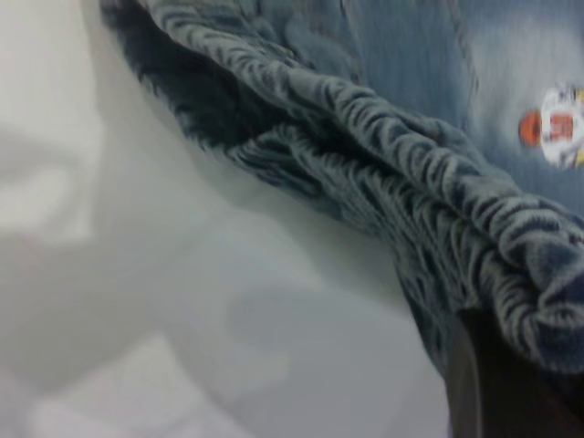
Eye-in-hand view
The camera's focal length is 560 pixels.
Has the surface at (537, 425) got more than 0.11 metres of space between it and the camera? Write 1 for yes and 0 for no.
0
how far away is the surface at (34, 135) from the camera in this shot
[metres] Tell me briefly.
I'd estimate 0.265 metres.
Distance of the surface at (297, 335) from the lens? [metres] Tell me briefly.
Somewhere near 0.355 metres.
